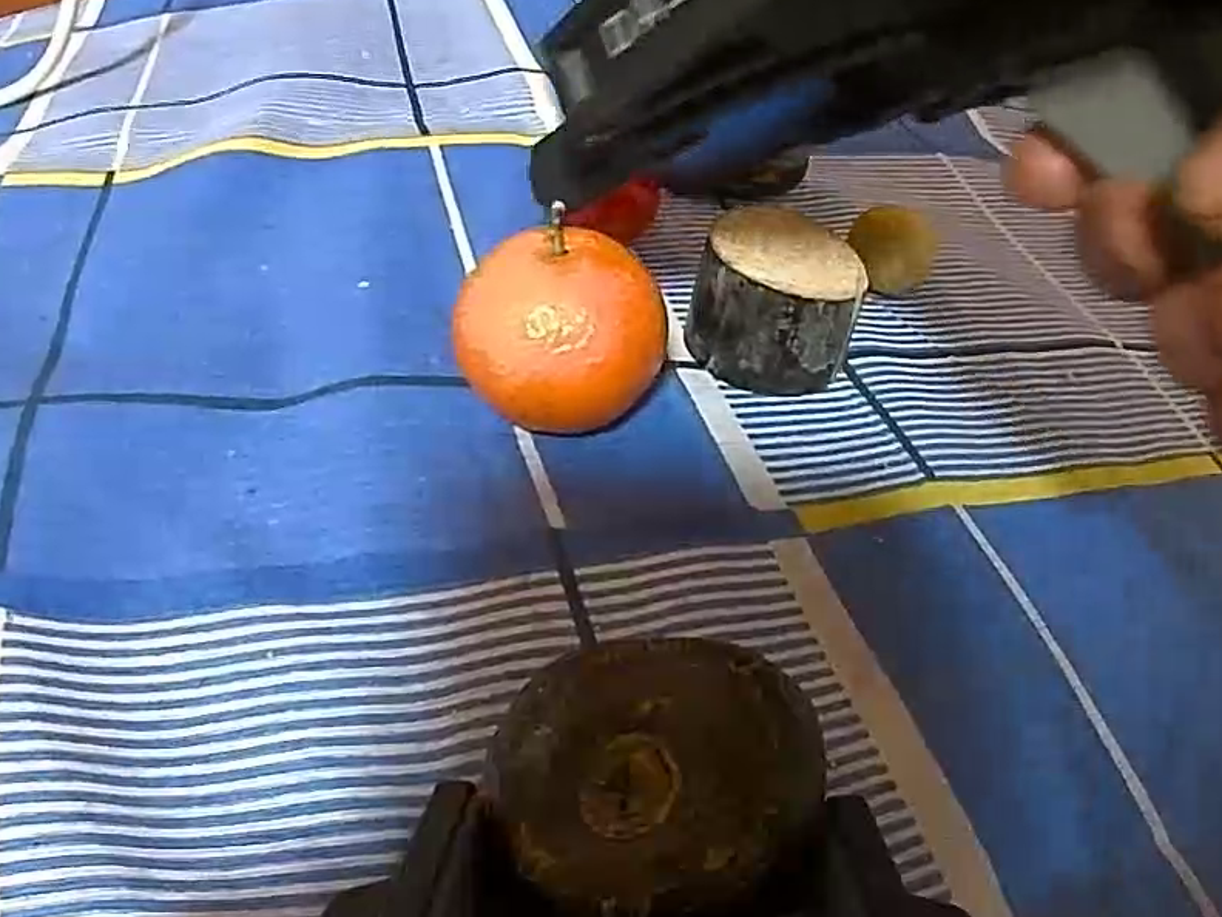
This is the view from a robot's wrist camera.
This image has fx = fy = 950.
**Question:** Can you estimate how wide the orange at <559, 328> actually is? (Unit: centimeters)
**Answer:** The orange at <559, 328> measures 3.8cm across.

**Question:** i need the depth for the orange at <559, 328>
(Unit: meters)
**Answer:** The camera is separated from the orange at <559, 328> by 0.156m.

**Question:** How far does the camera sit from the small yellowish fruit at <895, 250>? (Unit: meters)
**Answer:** The distance between the lens and the small yellowish fruit at <895, 250> is 0.221m.

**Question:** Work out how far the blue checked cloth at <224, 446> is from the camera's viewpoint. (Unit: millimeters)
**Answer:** The blue checked cloth at <224, 446> is at a depth of 158mm.

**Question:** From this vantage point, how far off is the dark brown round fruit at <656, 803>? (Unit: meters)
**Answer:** The dark brown round fruit at <656, 803> sits 0.106m from the camera.

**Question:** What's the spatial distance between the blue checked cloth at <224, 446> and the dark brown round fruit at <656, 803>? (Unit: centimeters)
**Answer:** The actual distance between the blue checked cloth at <224, 446> and the dark brown round fruit at <656, 803> is close to 10.5cm.

